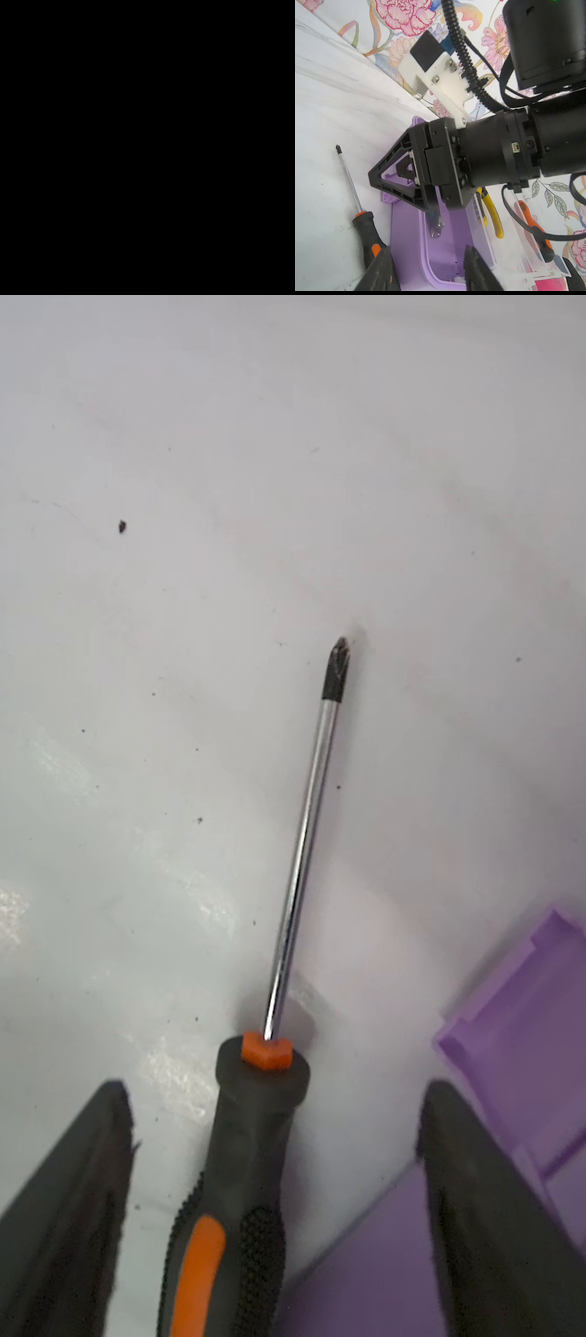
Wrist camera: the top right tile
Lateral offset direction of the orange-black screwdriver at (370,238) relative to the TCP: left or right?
That's left.
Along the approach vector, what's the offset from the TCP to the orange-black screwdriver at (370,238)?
About 9.3 centimeters, forward only.
